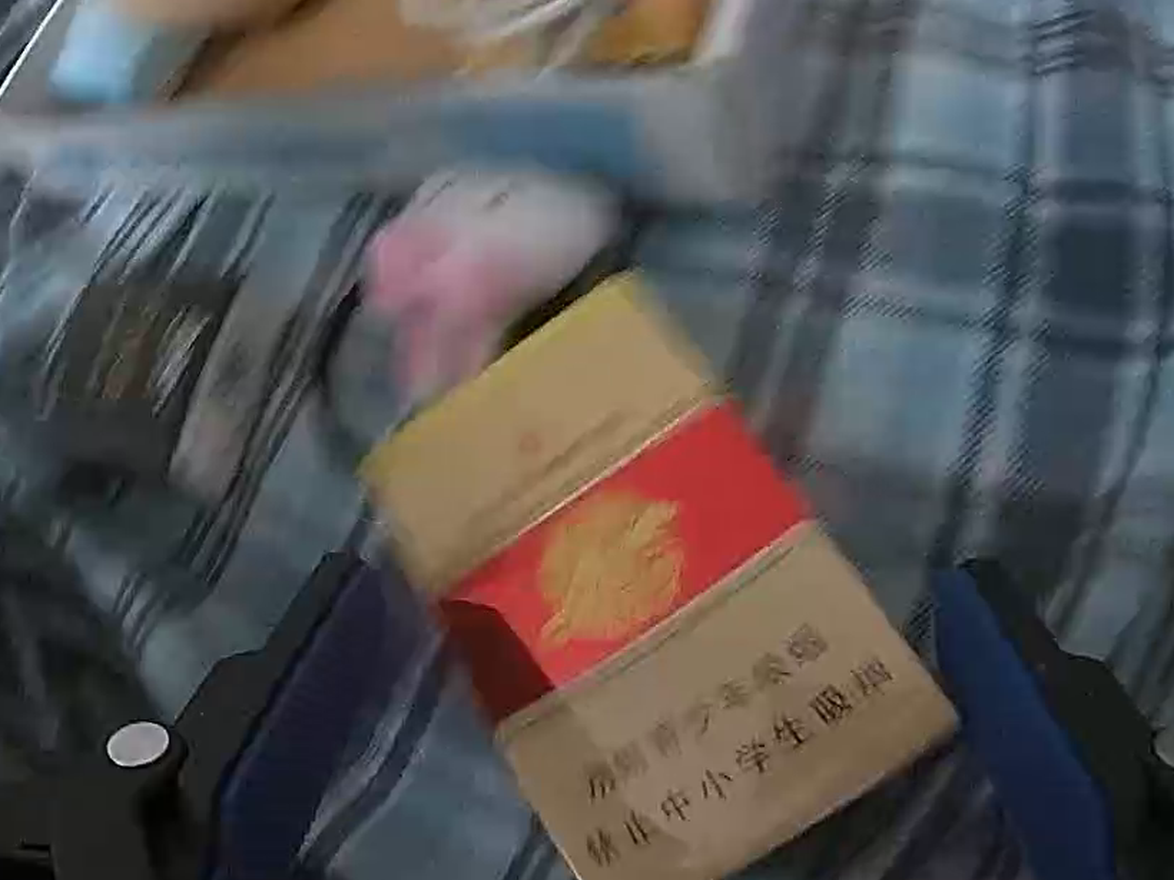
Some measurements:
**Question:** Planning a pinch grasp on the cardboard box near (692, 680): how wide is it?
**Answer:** About 5cm across.

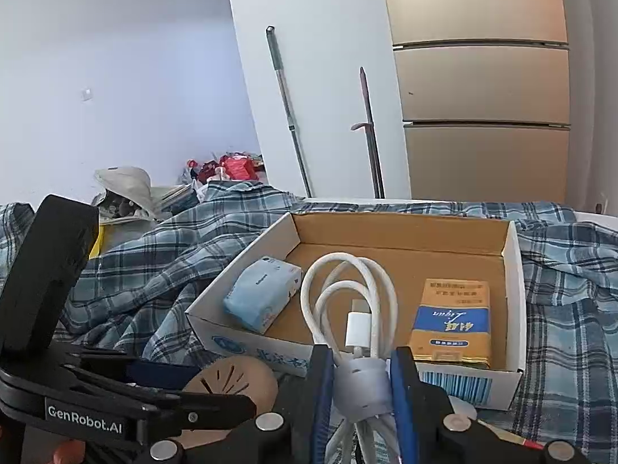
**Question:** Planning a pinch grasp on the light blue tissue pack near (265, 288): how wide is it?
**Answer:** About 5cm across.

